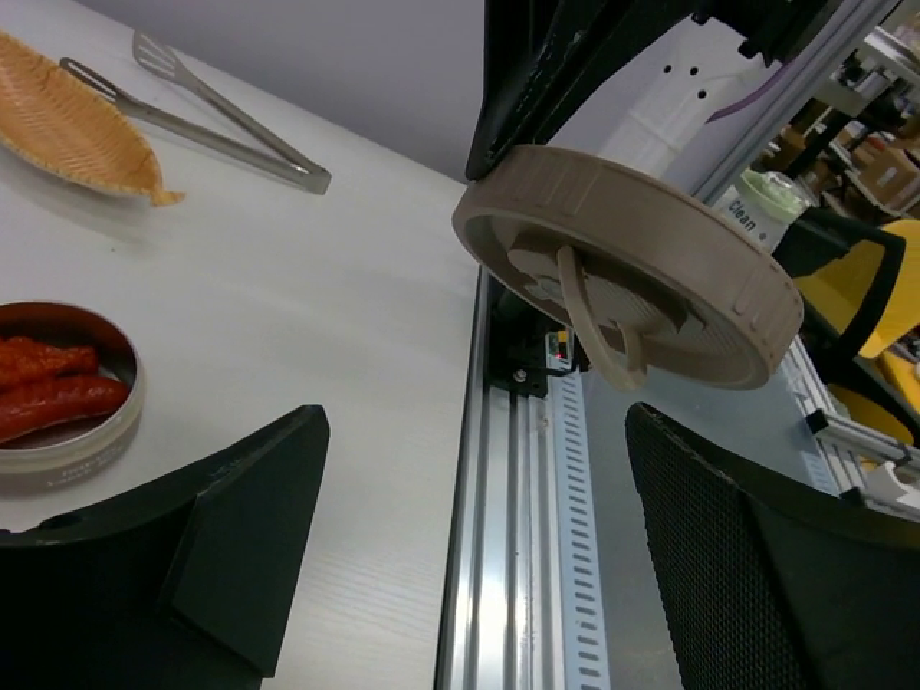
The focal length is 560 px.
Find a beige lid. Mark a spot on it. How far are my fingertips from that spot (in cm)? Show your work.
Where the fingertips would meet: pixel (470, 418), depth ~ 14.9 cm
Beige lid: pixel (557, 219), depth ~ 14.3 cm
Forward = object depth - fingertip depth = 14.3 - 14.9 = -0.6 cm
Right of the fingertips ~ 2.2 cm
Down from the fingertips ~ -5.1 cm
Total distance = sqrt(forward**2 + right**2 + down**2) = sqrt((-0.6)**2 + 2.2**2 + (-5.1)**2) = 5.6 cm
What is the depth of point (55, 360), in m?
0.356
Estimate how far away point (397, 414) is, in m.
0.488
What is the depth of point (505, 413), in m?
0.548
